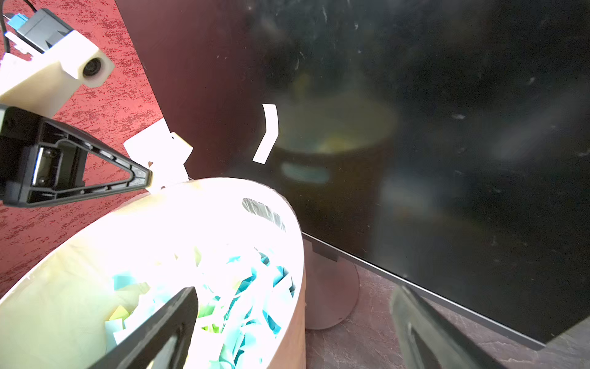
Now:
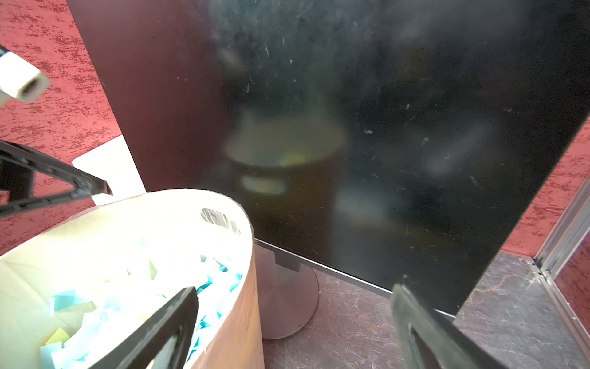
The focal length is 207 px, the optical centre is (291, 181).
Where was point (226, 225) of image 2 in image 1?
[269, 217]
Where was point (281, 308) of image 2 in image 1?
[319, 298]
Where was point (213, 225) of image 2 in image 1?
[255, 216]
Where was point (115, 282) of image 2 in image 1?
[164, 265]
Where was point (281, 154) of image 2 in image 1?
[332, 142]
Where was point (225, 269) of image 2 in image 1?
[266, 261]
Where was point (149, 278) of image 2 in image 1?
[194, 265]
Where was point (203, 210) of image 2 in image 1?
[244, 200]
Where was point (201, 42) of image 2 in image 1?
[243, 11]
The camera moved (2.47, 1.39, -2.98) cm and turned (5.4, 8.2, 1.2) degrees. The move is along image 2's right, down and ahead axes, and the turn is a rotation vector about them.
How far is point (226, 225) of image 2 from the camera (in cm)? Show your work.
Match in image 1: (269, 217)
Lens distortion: small
Without the rotation = (269, 217) rotated by (-5.4, -8.2, -1.2) degrees = (239, 240)
Shift in y = 240 - 225 = 15 px
Pixels from centre = 240 - 181 = 59 px
Depth = (focal length · move down - pixels from centre · move ahead) / shift = (207 · 1.39 - 59 · (-2.98)) / 15 = (287.73 - (-175.82)) / 15 = 463.55 / 15 = 30.9 cm
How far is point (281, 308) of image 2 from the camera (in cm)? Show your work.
Match in image 1: (319, 298)
Lens distortion: small, but non-square pixels can throw off triangulation
Estimated depth ≈ 44.8 cm
